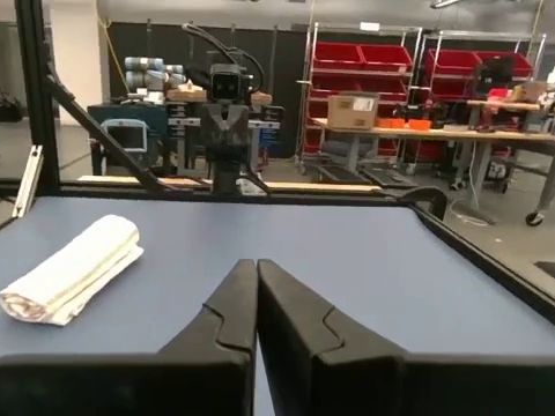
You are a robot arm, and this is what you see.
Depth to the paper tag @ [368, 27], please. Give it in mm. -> I'd say 3567 mm.
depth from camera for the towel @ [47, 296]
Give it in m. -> 0.378 m or so.
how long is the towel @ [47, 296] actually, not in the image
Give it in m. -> I'd say 0.181 m.
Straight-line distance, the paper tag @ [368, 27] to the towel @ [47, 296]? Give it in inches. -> approx 157.5 in
